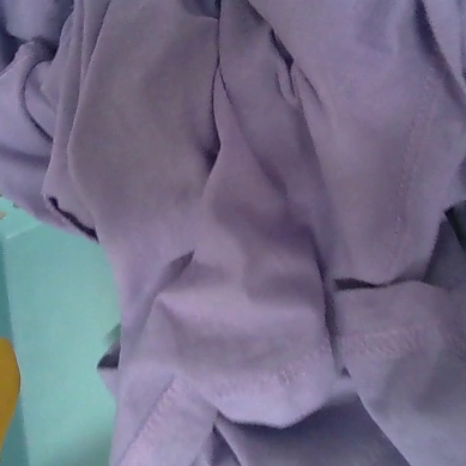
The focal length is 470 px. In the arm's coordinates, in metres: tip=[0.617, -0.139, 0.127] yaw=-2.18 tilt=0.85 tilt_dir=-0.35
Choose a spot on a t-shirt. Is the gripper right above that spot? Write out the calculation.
T-shirt: at (258, 131)
Where the gripper would land: (302, 362)
Offset right in the image ~ -0.004 m
Offset up in the image ~ 0.064 m
Image right, in the arm's axes = (cos(yaw), sin(yaw)) = (cos(-2.18), sin(-2.18)) = (-0.572, -0.820)
Image up, in the arm's axes = (-sin(yaw), cos(yaw)) = (0.820, -0.572)
Move = offset right * image right + offset up * image up = -0.004 * (-0.572, -0.820) + 0.064 * (0.820, -0.572) = (0.055, -0.033) m
Goal = tip + move = (0.617, -0.139) + (0.055, -0.033) = (0.672, -0.172) m
Distance to move = sqrt(0.055**2 + (-0.033)**2) = 0.064 m
Lined up (within 0.02 m)? 0.064 >= 0.02, so no
